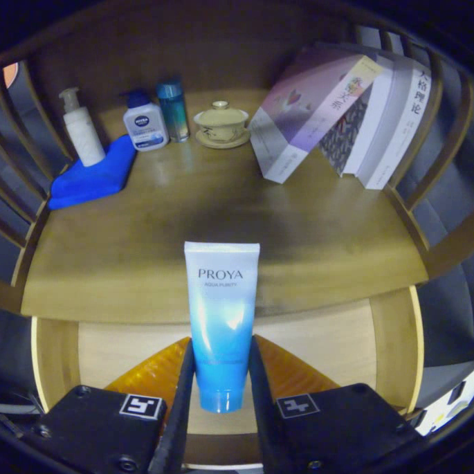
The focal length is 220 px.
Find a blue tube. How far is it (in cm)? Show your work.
Location: (223, 311)
Opposite edges: (190, 326), (252, 328)
Span in the image = sqrt((252 - 190)**2 + (328 - 326)**2) = 62 px
Physical span ~ 3.5 cm
Depth = focal length * physical span / span in the image = 220 * 3.5 / 62 = 12.4 cm
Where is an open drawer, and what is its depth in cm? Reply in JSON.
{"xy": [329, 346], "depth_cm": 26.3}
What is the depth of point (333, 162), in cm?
28.2
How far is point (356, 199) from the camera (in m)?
0.252
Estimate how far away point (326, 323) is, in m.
0.281
